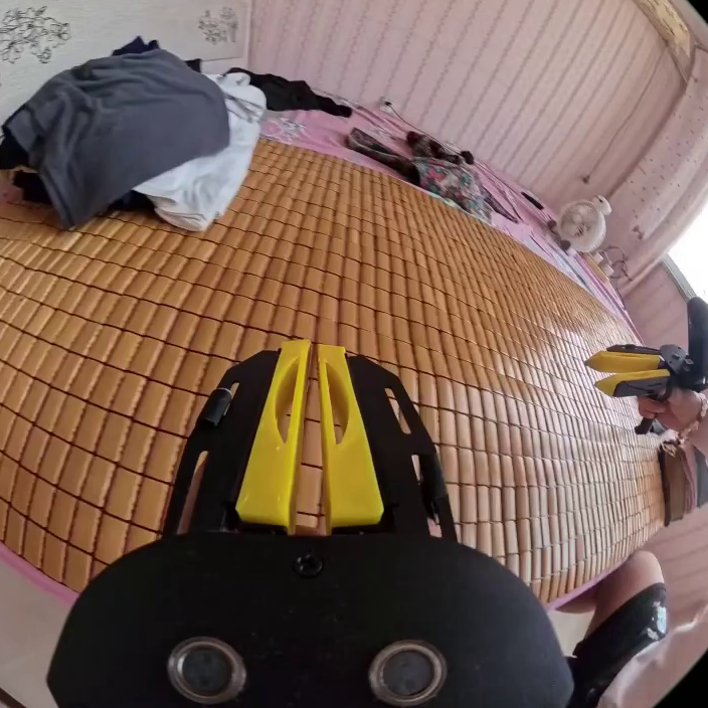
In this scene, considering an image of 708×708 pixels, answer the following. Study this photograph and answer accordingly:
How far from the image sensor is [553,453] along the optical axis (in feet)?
1.06

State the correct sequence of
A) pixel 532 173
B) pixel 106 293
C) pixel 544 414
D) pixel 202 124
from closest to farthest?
pixel 106 293 → pixel 202 124 → pixel 544 414 → pixel 532 173

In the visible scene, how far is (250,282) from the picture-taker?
27.9cm

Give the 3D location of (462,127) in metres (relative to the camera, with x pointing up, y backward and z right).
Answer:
(1.245, -1.222, 0.646)

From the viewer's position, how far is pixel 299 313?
28.2 centimetres

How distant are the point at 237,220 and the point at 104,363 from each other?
0.24 metres

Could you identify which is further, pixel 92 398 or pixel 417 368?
pixel 417 368

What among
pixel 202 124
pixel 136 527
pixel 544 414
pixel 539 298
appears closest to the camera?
pixel 136 527

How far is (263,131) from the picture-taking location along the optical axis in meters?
0.53

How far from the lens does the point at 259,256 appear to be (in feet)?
1.00

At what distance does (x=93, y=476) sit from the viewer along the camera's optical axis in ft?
0.45

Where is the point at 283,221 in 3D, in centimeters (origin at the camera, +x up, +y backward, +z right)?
(18.0, -35.2, -9.4)

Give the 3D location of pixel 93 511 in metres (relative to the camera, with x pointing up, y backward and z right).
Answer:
(-0.116, -0.126, -0.179)

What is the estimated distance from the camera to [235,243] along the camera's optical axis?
301mm

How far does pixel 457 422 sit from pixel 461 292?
8.79 inches

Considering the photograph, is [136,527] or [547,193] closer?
[136,527]

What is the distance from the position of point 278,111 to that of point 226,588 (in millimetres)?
1037

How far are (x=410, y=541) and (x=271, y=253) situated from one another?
323mm

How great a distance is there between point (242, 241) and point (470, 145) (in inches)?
66.18

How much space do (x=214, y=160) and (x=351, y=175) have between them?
312 millimetres

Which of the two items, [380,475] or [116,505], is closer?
[380,475]

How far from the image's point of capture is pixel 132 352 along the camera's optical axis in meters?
0.19

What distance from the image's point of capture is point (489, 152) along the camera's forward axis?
52.43 inches
